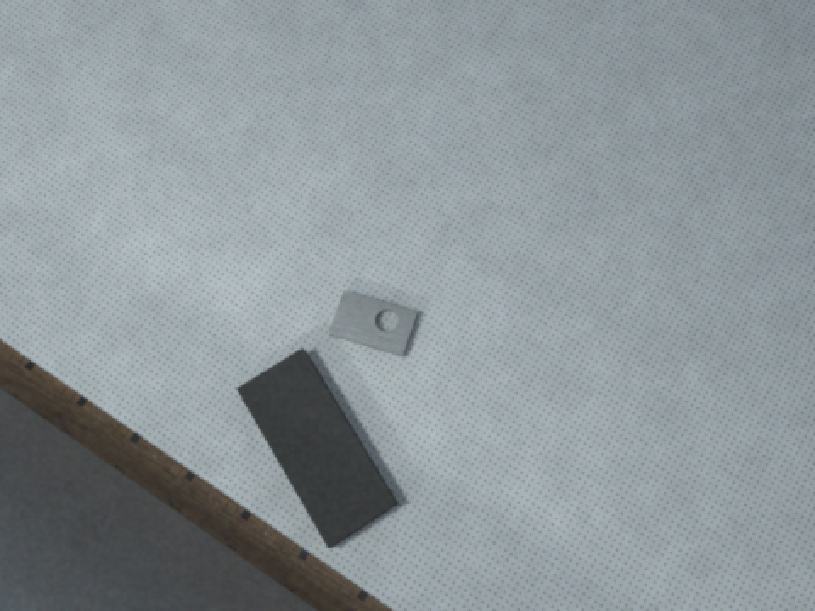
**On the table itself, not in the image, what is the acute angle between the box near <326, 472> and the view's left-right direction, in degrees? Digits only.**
58

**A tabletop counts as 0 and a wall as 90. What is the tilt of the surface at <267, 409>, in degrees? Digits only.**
0

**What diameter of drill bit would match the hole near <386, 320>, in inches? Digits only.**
1.3

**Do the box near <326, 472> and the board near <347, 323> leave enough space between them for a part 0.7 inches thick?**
Yep

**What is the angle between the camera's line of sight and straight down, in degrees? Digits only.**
16

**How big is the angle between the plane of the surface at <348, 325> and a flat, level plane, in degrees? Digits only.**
0

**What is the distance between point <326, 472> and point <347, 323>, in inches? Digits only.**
7.9

